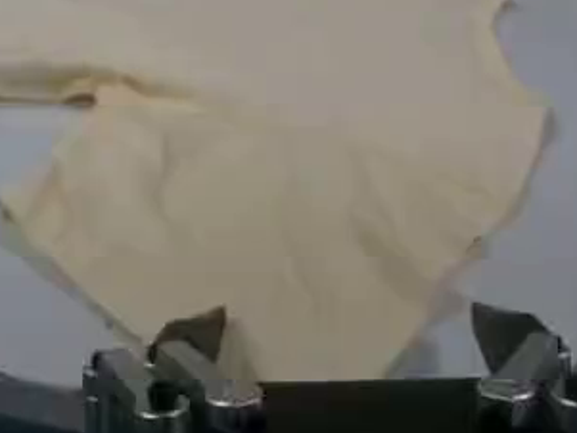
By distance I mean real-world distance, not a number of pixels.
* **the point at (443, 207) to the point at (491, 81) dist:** 15.3 centimetres
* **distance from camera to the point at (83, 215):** 27.3 centimetres
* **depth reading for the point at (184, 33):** 41.5 centimetres
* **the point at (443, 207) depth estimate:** 30.3 centimetres
